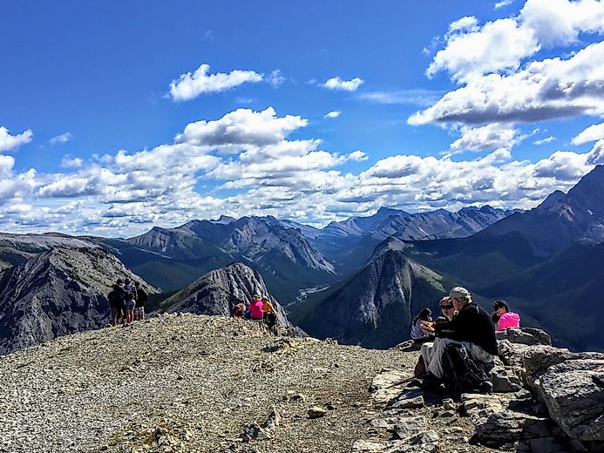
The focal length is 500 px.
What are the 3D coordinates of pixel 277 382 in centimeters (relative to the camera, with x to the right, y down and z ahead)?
(-110, 699, 2199)

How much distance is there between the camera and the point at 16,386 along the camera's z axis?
72.3 feet

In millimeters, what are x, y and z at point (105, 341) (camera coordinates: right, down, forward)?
(-12519, 7329, 30975)

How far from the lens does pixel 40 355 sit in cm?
2821

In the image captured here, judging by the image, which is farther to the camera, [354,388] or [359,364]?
[359,364]

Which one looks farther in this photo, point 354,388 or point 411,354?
point 411,354

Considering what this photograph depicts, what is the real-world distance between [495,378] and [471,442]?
14.1ft

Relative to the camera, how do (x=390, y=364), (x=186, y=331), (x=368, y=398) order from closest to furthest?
(x=368, y=398) → (x=390, y=364) → (x=186, y=331)

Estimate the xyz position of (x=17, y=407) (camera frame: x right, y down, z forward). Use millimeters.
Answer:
(-11529, 7368, 19584)

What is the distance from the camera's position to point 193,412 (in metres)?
18.5

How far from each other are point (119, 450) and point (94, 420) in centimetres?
402

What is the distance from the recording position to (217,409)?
18.7 metres

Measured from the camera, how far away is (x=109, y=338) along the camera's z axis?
1248 inches

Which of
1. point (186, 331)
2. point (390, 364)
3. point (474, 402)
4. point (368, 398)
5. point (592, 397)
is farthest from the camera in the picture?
point (186, 331)

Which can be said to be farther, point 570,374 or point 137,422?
point 137,422

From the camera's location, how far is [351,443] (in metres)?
13.7

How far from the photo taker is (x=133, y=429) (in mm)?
17253

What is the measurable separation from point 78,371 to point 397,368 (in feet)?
52.1

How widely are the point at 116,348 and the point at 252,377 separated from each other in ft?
34.2

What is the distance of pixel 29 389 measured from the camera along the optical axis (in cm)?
2165

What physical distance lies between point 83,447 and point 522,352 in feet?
48.3

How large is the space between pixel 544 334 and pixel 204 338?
64.9 ft

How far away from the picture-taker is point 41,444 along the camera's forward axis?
1620 centimetres
